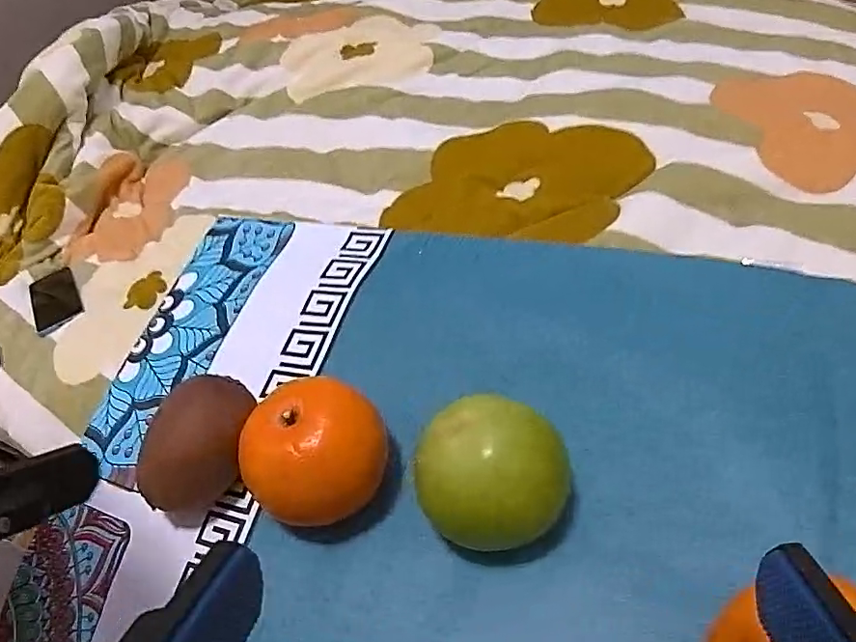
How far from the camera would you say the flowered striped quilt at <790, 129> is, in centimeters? roughly 62cm
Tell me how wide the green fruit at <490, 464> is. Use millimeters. roughly 50mm
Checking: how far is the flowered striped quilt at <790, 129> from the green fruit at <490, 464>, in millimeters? roughly 659mm
